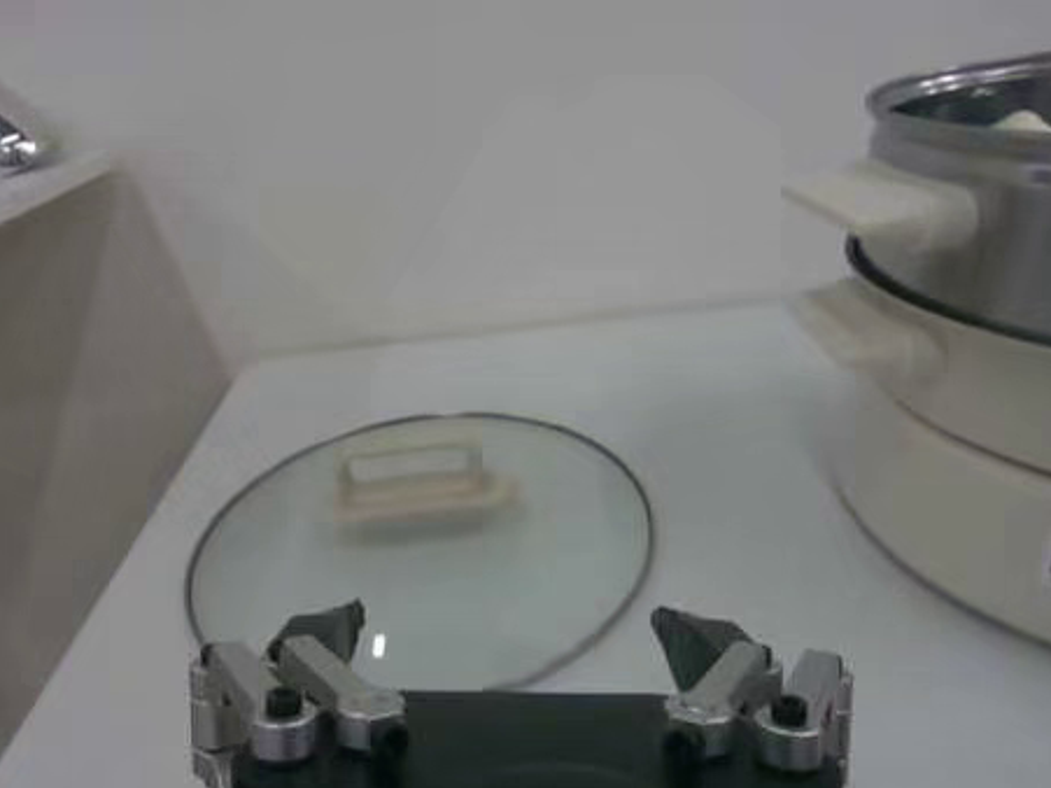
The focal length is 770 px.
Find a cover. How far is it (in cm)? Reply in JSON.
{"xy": [418, 537], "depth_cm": 47.6}
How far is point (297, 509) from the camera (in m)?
0.515
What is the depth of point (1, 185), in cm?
55.8
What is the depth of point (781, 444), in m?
0.515
